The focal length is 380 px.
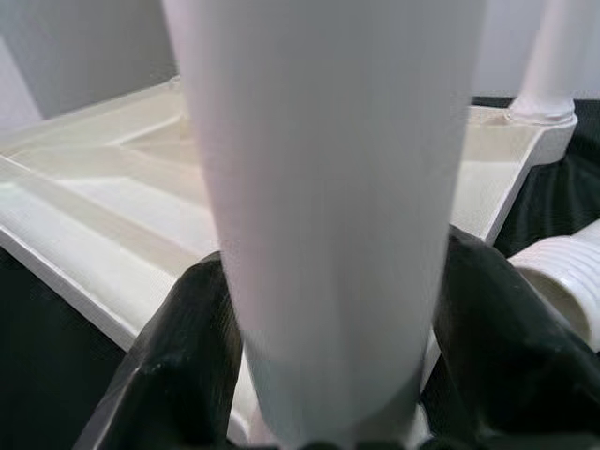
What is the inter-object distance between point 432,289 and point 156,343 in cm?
4.5

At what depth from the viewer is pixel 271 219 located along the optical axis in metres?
0.053

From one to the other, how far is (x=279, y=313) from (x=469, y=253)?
37 mm

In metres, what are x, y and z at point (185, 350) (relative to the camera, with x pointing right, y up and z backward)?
(-0.018, -0.020, -0.058)

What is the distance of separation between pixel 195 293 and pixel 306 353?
0.072 feet

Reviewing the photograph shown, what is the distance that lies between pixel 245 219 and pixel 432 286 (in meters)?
0.032

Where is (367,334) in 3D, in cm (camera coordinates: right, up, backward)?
(1.0, -1.7, -5.8)

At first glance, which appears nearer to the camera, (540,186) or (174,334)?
(174,334)

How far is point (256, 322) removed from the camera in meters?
0.062

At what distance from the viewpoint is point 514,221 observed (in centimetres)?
26.0

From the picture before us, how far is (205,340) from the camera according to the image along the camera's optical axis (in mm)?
60

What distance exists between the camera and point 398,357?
63 mm

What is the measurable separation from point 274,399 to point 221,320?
20mm

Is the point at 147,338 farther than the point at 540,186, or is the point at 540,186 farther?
the point at 540,186

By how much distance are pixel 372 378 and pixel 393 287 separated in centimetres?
1.8

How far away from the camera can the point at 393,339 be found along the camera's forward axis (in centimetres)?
6.0

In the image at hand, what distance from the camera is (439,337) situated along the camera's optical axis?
0.070 metres

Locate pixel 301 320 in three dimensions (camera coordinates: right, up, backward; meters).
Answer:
(0.000, -0.015, -0.057)

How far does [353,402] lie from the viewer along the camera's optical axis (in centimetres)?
6.5

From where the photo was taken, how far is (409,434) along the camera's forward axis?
73 mm
